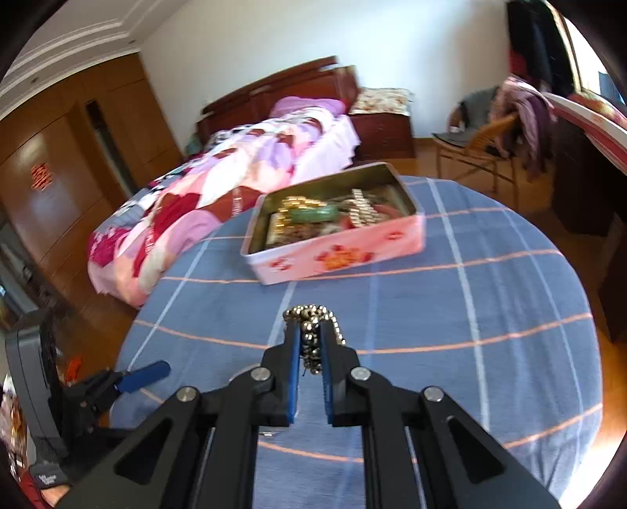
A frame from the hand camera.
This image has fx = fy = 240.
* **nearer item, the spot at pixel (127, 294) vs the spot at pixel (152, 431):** the spot at pixel (152, 431)
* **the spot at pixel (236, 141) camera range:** 1.41 meters
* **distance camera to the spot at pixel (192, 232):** 0.62 meters
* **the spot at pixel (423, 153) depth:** 1.85 meters
